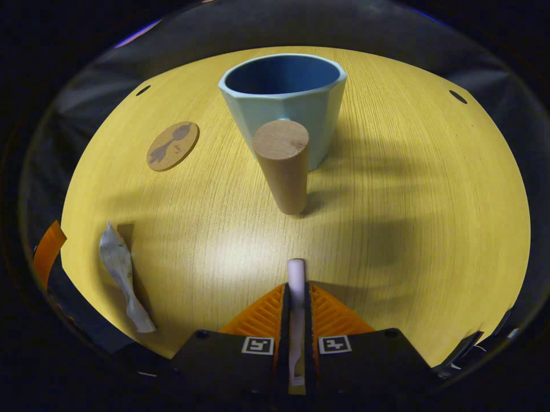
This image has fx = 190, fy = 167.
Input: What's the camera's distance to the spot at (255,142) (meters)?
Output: 0.06
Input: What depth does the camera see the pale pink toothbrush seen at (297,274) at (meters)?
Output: 0.13
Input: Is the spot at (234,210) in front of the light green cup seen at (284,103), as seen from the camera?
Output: no
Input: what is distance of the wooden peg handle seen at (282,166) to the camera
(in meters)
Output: 0.07
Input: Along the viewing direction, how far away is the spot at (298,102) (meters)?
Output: 0.07
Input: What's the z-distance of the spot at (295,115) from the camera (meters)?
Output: 0.08
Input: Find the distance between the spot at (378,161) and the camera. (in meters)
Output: 0.15
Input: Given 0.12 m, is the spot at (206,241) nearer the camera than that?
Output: no
